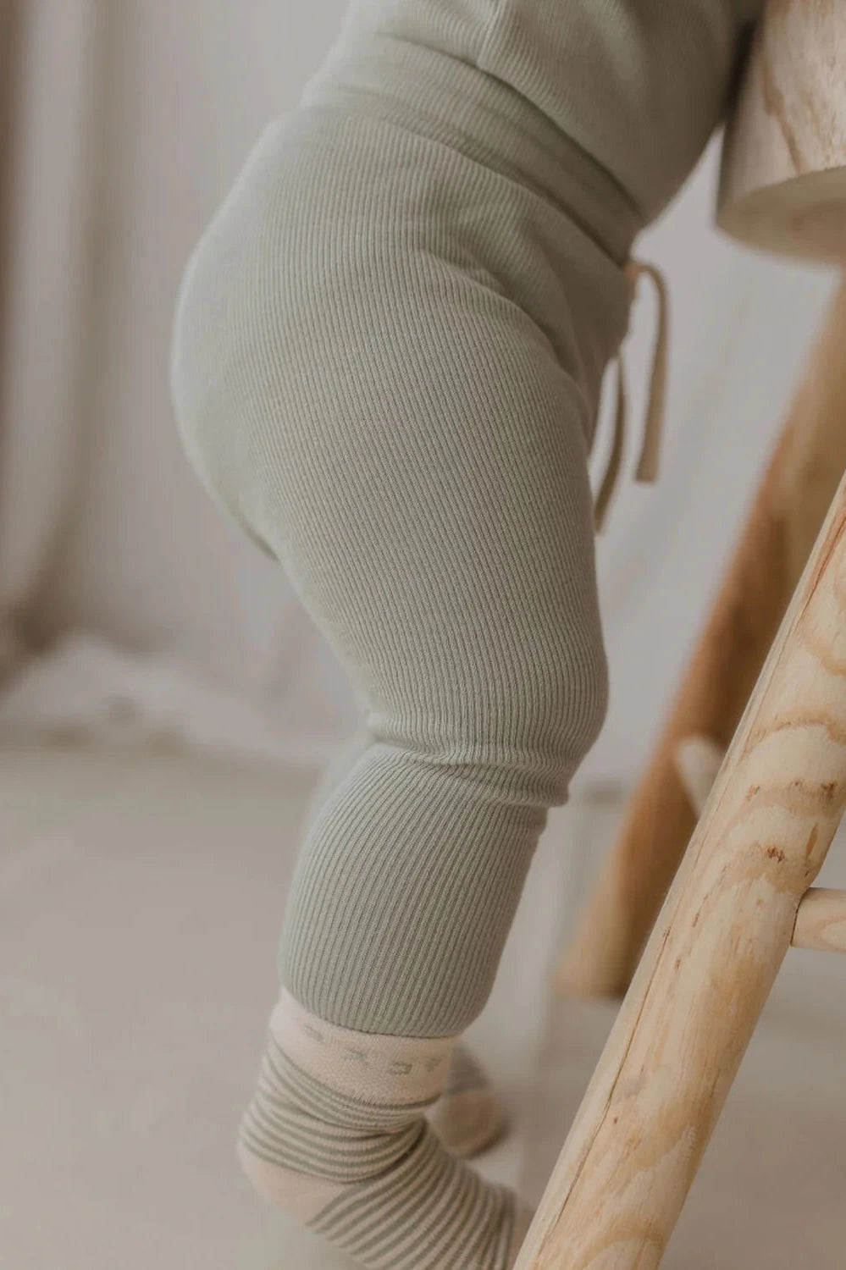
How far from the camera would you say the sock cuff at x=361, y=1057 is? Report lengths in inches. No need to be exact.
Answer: Looks like 29 inches.
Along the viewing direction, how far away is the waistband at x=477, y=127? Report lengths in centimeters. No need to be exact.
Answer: 77 centimeters.
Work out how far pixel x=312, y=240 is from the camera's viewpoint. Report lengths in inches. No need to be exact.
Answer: 30 inches, roughly.
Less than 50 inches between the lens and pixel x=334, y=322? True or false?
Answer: True
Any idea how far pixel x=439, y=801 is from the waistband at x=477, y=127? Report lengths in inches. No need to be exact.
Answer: Roughly 10 inches in a straight line.
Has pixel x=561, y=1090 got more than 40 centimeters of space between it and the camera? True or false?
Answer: True
